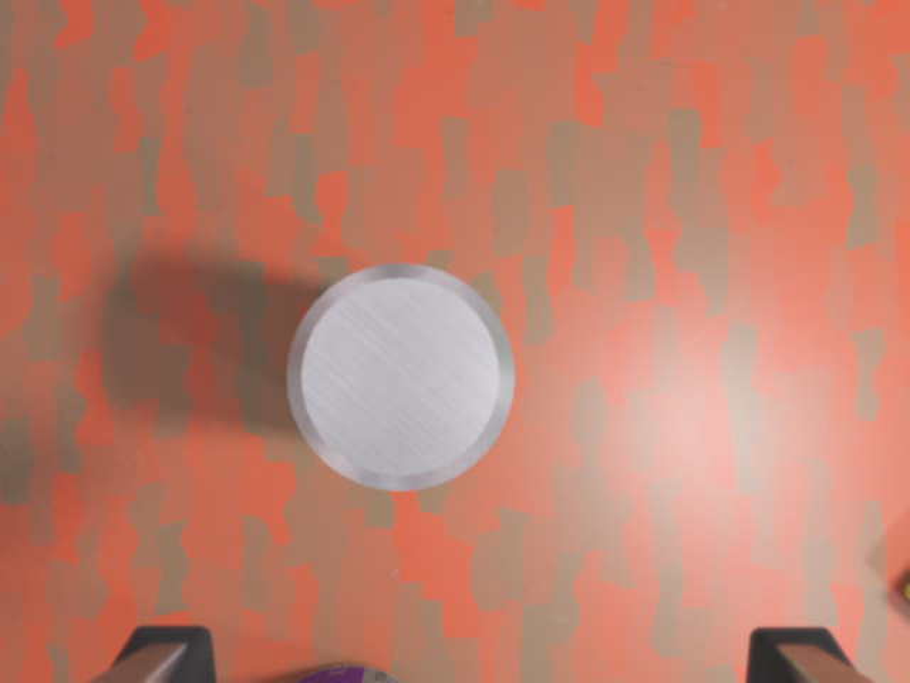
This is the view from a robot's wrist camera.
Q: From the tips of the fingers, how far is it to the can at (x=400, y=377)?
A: Approx. 0.091 meters
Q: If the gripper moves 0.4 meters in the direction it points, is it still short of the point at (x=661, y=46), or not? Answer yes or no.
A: No
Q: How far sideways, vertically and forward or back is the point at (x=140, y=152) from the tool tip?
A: Left by 0.132 meters, up by 0.049 meters, forward by 0.238 meters
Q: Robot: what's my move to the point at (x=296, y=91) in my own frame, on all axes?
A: Left by 0.071 meters, up by 0.072 meters, forward by 0.250 meters
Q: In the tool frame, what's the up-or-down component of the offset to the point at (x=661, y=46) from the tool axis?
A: Up by 0.089 meters
